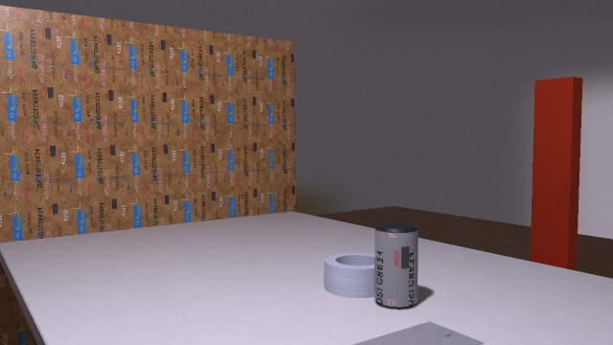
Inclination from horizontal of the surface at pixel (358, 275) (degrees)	90 degrees
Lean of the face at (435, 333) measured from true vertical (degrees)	90 degrees
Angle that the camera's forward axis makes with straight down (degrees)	86 degrees
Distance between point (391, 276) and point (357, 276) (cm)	7 cm
